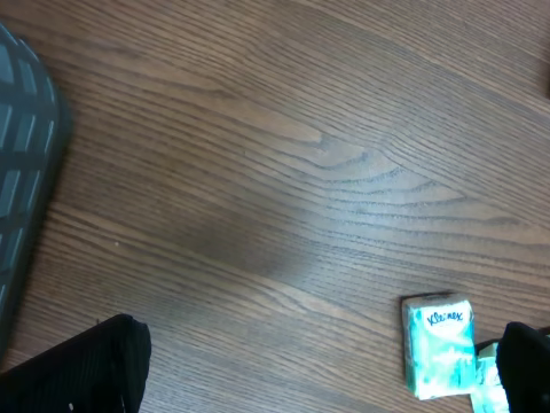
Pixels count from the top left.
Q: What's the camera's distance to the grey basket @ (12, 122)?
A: 0.18 meters
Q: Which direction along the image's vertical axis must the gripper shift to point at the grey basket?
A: up
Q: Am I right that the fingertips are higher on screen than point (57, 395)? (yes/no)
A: yes
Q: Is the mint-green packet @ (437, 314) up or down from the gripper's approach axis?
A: down
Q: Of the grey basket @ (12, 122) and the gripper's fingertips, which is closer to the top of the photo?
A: the grey basket @ (12, 122)
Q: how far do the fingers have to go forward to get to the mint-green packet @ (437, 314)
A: 0.15 meters
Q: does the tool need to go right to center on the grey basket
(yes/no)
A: no
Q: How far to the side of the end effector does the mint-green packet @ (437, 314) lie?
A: 0.09 meters right
